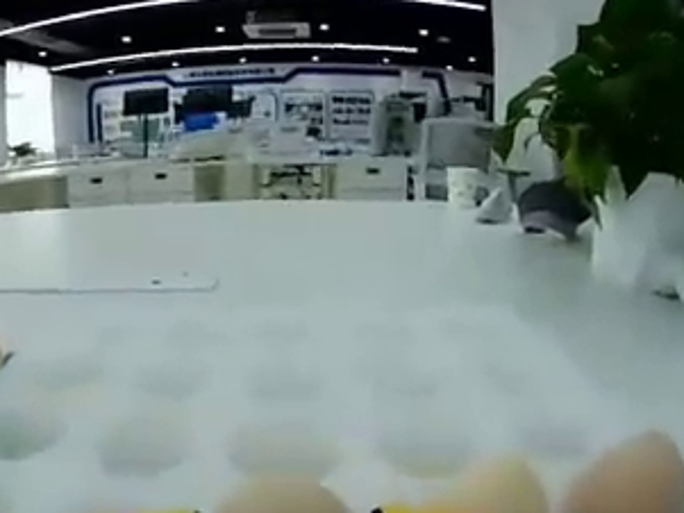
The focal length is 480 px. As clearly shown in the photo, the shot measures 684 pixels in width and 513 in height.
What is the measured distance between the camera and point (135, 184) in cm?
257.1

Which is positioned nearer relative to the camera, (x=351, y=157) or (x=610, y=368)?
(x=610, y=368)

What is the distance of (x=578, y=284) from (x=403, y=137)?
309.2cm

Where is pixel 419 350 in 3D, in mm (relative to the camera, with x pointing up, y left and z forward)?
(-49, -41, 245)

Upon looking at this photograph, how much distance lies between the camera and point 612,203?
453 mm

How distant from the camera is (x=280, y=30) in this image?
5.786m

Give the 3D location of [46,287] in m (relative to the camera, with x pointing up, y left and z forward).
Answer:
(-0.028, 0.306, 0.431)

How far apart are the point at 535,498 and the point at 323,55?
6474mm

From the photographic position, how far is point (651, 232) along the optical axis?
0.454 metres

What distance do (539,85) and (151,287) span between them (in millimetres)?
539

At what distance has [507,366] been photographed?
8.92 inches

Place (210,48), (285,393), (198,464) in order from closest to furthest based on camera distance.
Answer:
(198,464) < (285,393) < (210,48)

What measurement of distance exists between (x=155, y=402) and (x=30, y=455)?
0.195 ft

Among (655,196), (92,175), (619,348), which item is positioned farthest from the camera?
(92,175)

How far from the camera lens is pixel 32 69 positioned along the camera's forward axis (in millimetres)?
5348

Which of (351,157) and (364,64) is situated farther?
(364,64)

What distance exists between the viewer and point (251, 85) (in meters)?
6.011

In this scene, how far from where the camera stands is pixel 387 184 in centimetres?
274.1

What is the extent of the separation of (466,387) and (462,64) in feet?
21.222

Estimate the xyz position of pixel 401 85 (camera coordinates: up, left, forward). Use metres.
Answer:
(2.288, -0.822, 6.100)

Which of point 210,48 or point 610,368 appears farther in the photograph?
point 210,48

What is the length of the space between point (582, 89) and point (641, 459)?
1.429 feet

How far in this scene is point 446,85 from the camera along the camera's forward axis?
236.86 inches
